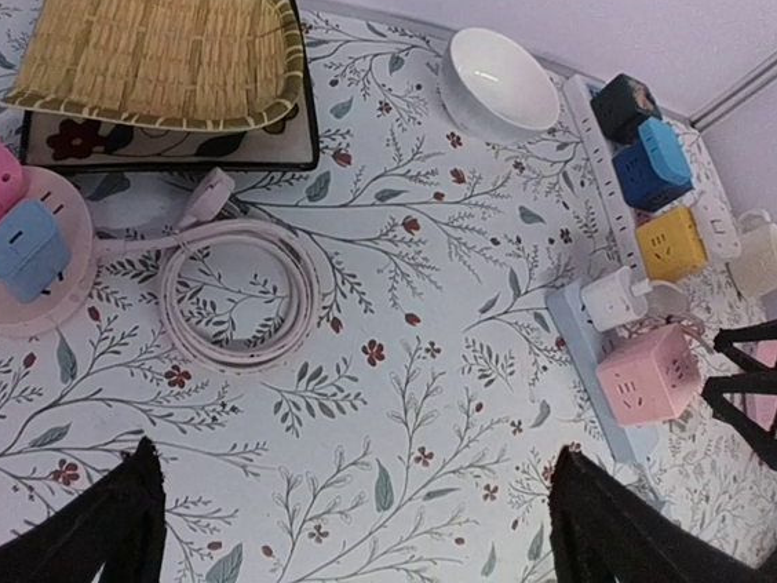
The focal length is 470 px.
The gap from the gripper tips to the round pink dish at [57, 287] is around 21 cm.
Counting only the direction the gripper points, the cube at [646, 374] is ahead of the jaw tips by 16 cm.
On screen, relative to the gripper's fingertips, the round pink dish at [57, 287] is higher.
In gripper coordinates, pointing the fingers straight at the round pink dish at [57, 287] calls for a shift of 17 cm left and 3 cm down.
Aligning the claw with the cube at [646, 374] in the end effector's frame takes 21 cm right and 12 cm down.
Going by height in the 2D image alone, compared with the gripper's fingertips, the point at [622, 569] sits lower.
